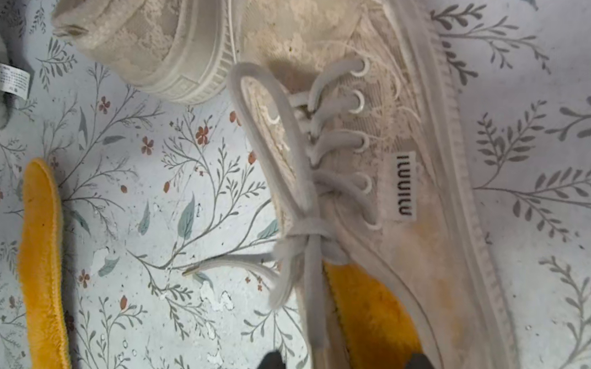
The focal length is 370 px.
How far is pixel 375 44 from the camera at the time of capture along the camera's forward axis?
0.146 m

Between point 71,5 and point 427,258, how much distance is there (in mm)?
218

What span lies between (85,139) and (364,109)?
292 mm

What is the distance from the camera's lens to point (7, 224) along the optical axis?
42.6 centimetres

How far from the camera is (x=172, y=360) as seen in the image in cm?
29.4

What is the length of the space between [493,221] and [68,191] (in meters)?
0.356

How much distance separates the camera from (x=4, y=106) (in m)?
0.413

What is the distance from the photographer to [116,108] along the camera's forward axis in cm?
32.3

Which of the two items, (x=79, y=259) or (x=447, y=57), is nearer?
(x=447, y=57)

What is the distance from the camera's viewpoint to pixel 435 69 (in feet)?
0.499

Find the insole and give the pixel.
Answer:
(369, 335)

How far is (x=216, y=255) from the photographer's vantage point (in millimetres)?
266

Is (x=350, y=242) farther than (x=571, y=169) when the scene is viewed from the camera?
No

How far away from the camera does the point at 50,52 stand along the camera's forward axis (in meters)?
0.375

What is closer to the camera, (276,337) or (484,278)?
(484,278)

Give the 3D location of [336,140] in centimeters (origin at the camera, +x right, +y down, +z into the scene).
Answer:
(1.6, -1.6, 13.9)

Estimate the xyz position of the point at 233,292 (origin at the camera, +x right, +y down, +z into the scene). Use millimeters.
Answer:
(-39, 66, 259)

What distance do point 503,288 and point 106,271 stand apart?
305 millimetres
